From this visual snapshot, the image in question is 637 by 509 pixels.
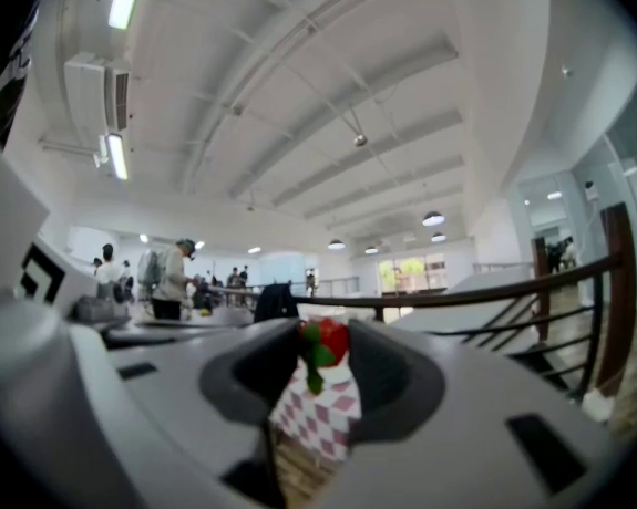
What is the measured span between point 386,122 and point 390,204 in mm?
3096

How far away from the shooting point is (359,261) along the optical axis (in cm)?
617.4

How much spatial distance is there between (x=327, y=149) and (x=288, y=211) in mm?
2751

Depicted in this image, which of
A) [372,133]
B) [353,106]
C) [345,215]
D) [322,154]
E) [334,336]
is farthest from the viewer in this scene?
[345,215]

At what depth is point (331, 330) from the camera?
0.336 feet

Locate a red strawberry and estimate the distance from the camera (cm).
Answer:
[329, 342], 10.0 cm

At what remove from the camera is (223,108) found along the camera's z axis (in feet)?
5.103

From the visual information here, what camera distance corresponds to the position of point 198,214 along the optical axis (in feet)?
12.073

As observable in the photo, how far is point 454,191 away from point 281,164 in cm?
484.2

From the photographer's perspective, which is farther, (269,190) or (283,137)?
(269,190)

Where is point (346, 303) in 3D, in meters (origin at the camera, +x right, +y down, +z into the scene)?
(0.193, 0.347, 1.143)

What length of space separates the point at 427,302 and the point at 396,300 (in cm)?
17.9

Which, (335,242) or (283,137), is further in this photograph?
(335,242)

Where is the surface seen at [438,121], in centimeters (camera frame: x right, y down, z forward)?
(218.7, -238.5, 206.5)

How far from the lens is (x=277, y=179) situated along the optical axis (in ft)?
12.646

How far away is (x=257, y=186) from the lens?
3.988 m

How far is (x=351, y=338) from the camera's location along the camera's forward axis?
0.105 m

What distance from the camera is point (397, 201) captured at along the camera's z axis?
4857 mm
